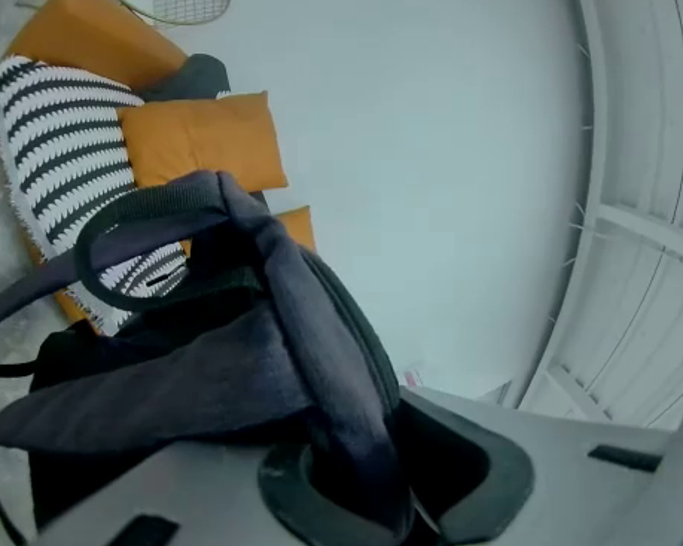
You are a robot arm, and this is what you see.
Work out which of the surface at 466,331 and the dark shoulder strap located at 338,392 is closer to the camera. the dark shoulder strap located at 338,392
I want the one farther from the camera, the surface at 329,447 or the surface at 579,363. the surface at 579,363
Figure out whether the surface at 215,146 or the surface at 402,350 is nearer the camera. the surface at 215,146
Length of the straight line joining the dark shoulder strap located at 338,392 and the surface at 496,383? roughly 284.0cm
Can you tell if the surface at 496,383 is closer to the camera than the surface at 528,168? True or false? false
